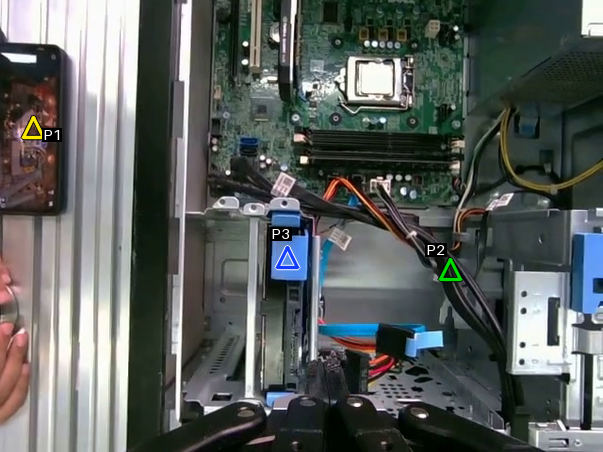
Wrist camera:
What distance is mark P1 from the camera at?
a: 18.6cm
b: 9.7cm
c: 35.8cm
c
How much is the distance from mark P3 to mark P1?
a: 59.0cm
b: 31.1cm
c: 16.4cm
b
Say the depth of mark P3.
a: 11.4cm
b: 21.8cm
b
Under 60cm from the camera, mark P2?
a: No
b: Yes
b
